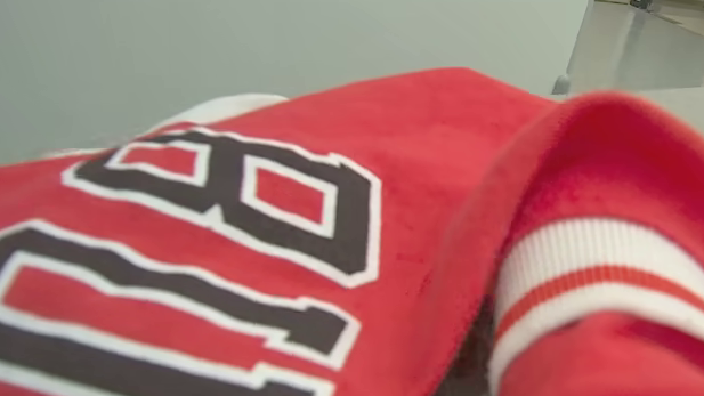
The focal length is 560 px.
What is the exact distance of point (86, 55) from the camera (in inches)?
23.81

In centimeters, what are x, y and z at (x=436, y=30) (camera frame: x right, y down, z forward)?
(12.1, -23.6, 81.5)

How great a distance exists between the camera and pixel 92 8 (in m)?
0.59

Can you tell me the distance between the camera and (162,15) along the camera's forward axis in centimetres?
62.3

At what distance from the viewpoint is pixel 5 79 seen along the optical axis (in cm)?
57.9

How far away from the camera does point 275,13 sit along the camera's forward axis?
0.68m

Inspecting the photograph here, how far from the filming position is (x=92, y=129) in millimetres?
638

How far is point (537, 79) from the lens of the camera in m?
0.98

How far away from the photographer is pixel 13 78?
0.58 m
